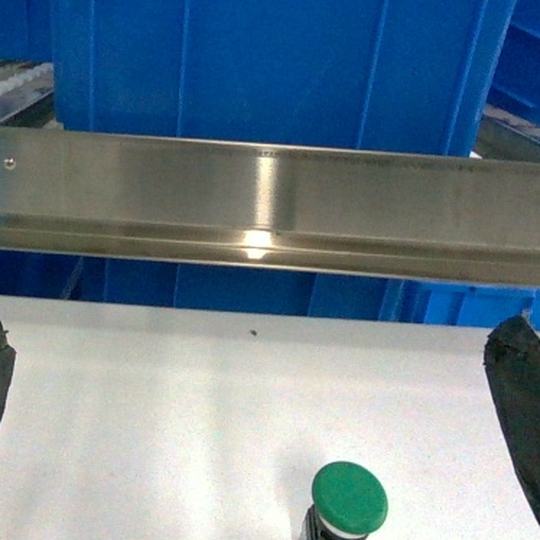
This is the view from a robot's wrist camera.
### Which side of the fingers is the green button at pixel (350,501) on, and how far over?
0.065 m right, approximately.

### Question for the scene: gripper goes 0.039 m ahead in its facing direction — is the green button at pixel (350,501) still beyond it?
Yes.

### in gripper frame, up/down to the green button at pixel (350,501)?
You need 0.196 m down.

